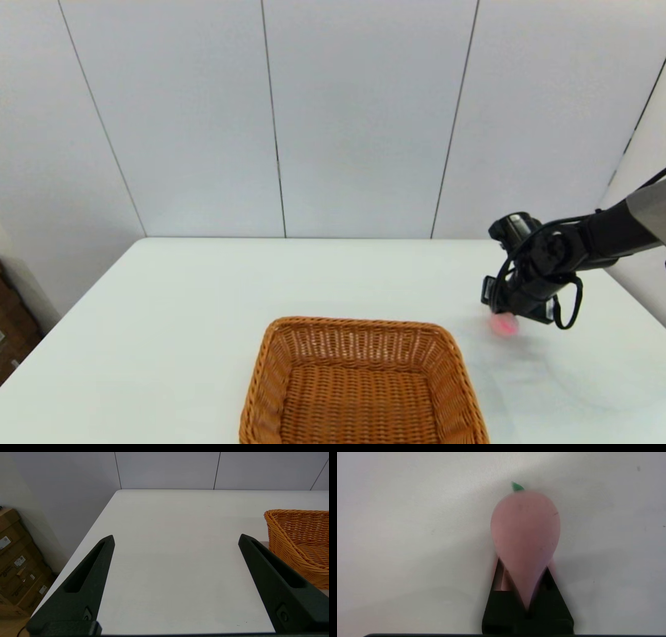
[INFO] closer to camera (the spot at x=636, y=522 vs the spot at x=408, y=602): The spot at x=636, y=522.
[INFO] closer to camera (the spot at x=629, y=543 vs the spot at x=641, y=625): The spot at x=629, y=543.
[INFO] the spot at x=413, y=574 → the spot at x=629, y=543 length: 19.3 centimeters.
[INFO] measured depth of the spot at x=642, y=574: 14.3 centimeters.
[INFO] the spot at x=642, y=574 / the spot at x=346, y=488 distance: 26.3 centimeters.
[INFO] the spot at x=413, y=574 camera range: 15.6 centimeters.
